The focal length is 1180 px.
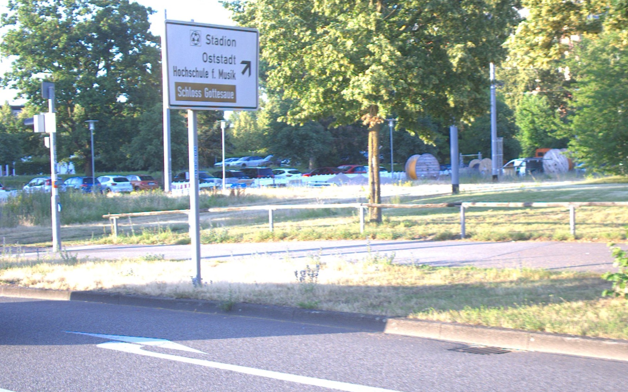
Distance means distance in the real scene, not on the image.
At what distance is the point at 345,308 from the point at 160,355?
2.84 m

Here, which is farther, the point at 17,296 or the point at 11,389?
the point at 17,296

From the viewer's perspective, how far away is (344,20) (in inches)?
1072

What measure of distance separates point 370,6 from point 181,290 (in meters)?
11.0

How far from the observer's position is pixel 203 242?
25474mm

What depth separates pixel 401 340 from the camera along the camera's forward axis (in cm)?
1095

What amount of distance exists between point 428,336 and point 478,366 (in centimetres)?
186

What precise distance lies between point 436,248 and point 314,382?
1189 centimetres

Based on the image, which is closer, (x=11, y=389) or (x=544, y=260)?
(x=11, y=389)

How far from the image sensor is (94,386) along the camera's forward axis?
8.62 metres

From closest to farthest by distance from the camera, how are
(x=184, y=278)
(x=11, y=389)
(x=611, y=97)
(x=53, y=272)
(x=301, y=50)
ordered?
(x=11, y=389) < (x=184, y=278) < (x=53, y=272) < (x=301, y=50) < (x=611, y=97)

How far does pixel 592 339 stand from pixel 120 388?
398 cm

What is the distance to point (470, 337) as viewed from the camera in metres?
10.8

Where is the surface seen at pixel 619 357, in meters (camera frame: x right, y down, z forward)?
(2.48, 1.30, 9.59)

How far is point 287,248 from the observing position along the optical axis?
21790mm

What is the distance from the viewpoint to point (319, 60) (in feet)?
85.4

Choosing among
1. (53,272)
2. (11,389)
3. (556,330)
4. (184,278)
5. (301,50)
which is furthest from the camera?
(301,50)

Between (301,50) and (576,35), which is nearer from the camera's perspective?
(576,35)

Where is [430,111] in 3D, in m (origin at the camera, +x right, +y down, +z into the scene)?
(2.48, -1.79, 25.08)

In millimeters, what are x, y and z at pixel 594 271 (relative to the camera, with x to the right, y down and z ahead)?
(3705, 997, 15600)

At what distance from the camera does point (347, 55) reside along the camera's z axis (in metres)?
24.0

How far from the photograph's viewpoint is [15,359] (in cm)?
1007

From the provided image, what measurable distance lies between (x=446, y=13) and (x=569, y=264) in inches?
345
